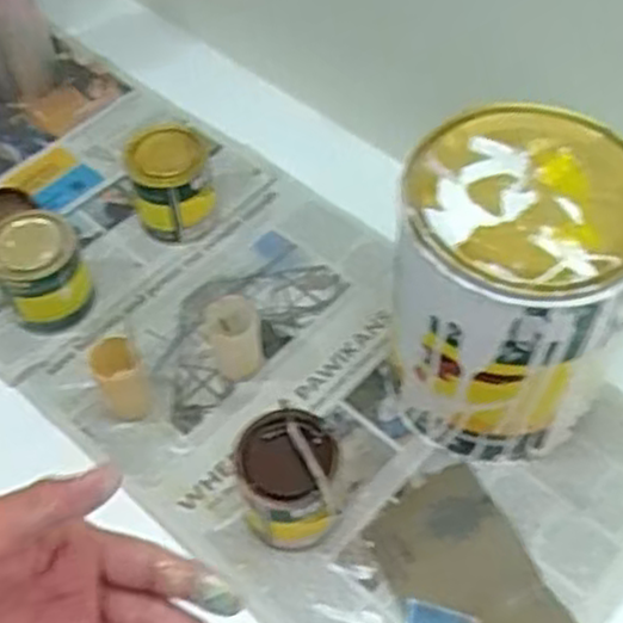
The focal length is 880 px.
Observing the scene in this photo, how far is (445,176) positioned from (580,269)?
10.3 cm

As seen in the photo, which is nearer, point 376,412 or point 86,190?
point 376,412

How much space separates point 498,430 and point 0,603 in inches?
13.73

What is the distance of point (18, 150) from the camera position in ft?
2.80

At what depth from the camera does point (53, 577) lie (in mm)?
407

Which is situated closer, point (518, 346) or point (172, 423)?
point (518, 346)

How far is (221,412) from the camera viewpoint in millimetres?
688

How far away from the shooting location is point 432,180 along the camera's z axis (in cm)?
54.8

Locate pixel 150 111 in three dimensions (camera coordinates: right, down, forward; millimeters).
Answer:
(-158, -197, 876)

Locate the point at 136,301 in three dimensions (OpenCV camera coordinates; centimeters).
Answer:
(-14.8, -0.9, 75.2)

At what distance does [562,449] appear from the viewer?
64.9 cm

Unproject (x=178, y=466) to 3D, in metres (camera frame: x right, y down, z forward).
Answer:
(-0.099, 0.115, 0.663)

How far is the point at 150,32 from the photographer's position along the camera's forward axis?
0.96 metres

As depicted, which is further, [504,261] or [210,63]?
[210,63]

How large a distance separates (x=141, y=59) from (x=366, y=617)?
63.8 centimetres

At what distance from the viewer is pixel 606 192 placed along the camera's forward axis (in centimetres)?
53.3

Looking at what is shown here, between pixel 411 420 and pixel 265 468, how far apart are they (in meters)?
0.14

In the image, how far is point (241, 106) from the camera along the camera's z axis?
955mm

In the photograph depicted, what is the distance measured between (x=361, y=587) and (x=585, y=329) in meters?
0.23

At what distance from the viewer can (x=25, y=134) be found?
2.835 feet

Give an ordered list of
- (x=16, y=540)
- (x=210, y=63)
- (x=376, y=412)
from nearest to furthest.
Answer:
(x=16, y=540) < (x=376, y=412) < (x=210, y=63)

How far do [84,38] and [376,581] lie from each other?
25.44 inches

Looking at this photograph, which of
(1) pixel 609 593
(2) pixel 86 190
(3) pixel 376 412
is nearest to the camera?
(1) pixel 609 593
